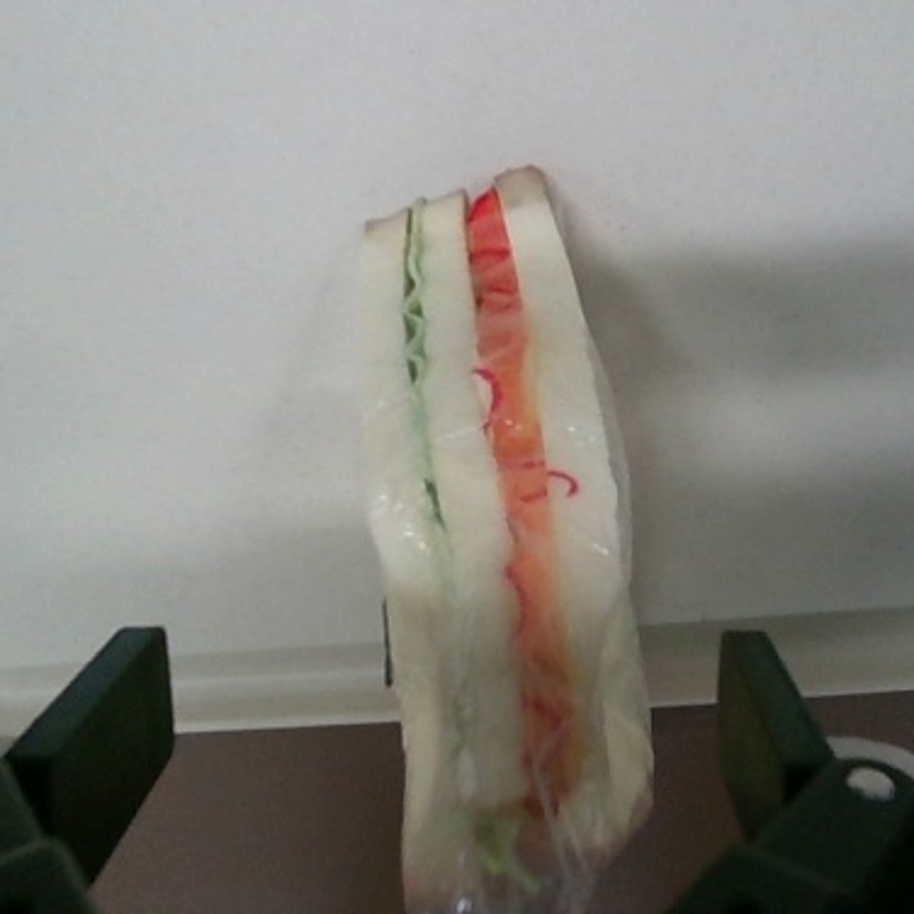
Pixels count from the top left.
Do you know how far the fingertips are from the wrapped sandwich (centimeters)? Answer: Something like 2 cm.
